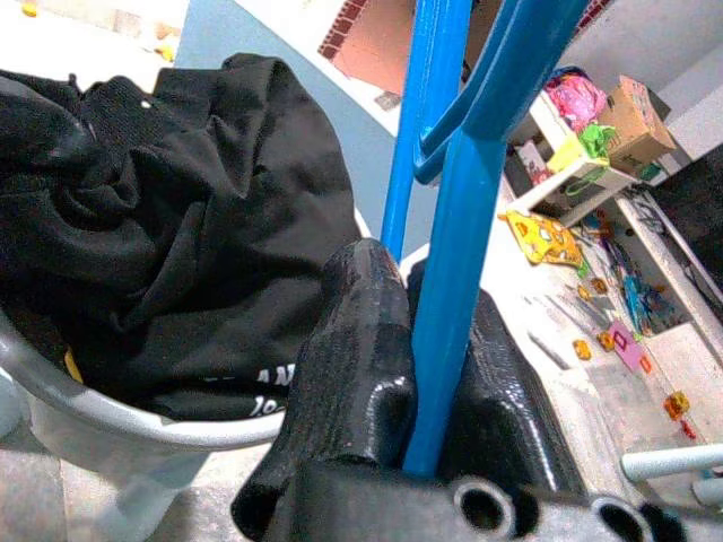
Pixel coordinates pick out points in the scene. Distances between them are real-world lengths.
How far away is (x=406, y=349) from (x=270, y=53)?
48.3cm

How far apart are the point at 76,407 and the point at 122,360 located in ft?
0.109

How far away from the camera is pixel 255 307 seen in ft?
0.932

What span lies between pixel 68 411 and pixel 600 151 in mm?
1813

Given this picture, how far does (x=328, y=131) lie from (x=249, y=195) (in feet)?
0.444

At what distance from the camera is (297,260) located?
0.975 ft

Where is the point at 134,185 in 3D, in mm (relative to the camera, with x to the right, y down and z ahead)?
(-117, -43, 235)

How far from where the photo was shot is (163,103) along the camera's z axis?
30.0cm

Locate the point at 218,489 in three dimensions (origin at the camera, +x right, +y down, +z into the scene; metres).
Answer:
(-0.239, 0.373, 0.764)

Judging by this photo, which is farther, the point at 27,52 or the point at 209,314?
the point at 27,52

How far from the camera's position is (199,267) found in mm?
253

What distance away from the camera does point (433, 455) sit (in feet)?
0.203

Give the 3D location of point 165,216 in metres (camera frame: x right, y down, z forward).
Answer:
(-0.104, -0.028, 0.243)

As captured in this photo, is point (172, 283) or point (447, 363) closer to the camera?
point (447, 363)

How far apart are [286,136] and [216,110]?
50 mm

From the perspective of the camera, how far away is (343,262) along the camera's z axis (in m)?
0.083

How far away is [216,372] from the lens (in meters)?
0.269

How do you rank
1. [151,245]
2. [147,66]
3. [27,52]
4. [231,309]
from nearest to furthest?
1. [151,245]
2. [231,309]
3. [27,52]
4. [147,66]

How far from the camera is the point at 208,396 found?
272mm

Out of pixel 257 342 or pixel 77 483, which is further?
pixel 77 483

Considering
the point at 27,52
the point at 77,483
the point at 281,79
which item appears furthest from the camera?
the point at 27,52

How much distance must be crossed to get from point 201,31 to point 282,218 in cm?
31.1

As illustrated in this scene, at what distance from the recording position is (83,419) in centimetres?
24.9
